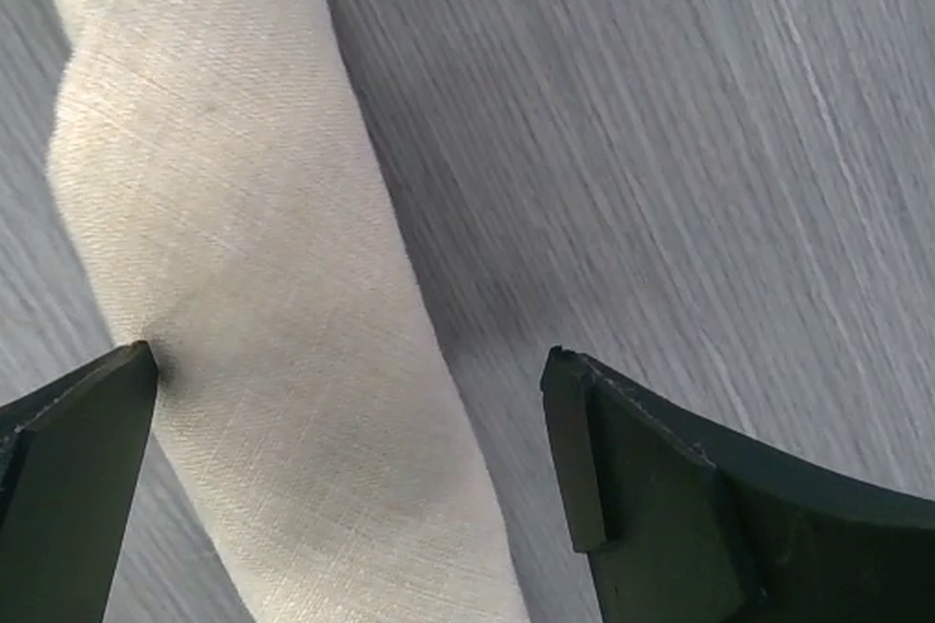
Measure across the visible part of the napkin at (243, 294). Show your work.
Physical size ≈ 6.6 cm
Opposite edges: (112, 335), (403, 245)
Size in the image = √((403 − 112)² + (335 − 245)²) = 305 px
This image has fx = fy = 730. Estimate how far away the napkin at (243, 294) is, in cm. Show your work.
Depth = focal length × physical size ÷ size in the image = 730 × 6.6 ÷ 305 = 15.8 cm
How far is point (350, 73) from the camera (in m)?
0.18
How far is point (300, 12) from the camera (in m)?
0.15
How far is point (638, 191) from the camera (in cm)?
19.0
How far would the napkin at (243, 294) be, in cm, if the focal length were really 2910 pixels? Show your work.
Depth = focal length × physical size ÷ size in the image = 2910 × 6.6 ÷ 305 = 63.0 cm
